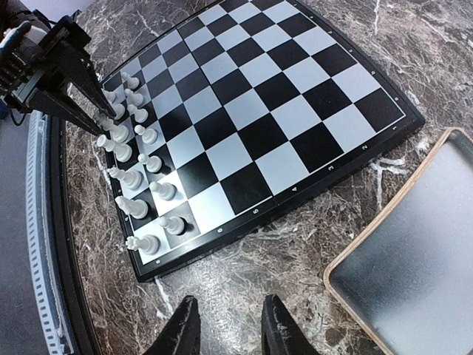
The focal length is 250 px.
[request] whats the distance gripper tips -> the grey tray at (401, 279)
[reply] 142 millimetres.
[request] Quick check: fingertips to the board at (268, 107), along the approach axis, how far?
[reply] 152 millimetres.
[request] How far apart are the jaw tips and the white pawn at (148, 134)?
[reply] 193 millimetres.
[request] hmm, the board at (268, 107)... left of my hand or right?
[reply] Right.
